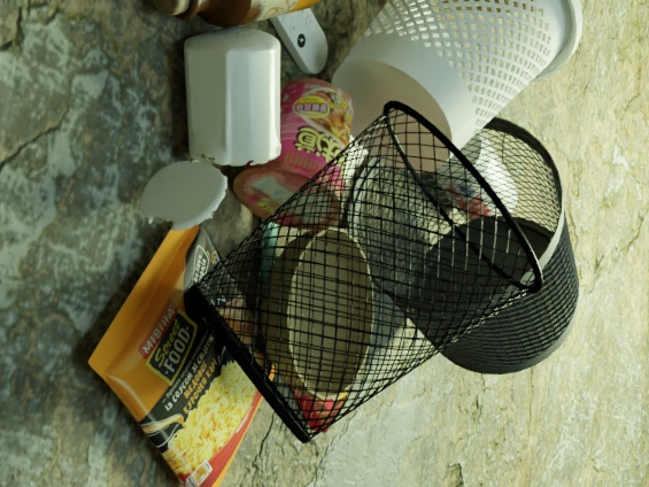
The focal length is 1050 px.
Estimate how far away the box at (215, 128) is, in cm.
81.6
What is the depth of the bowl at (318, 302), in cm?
95.2
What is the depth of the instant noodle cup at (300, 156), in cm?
92.7
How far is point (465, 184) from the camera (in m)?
1.230
